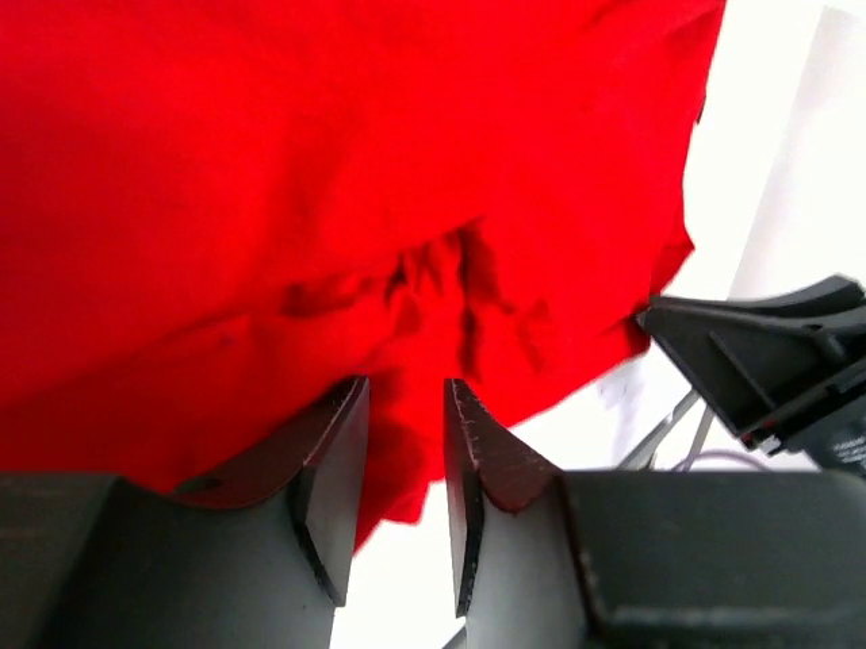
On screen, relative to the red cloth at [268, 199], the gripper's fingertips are lower.
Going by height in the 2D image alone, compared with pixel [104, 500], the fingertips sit higher.
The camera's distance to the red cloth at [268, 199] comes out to 10.5 centimeters.
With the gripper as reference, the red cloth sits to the left.
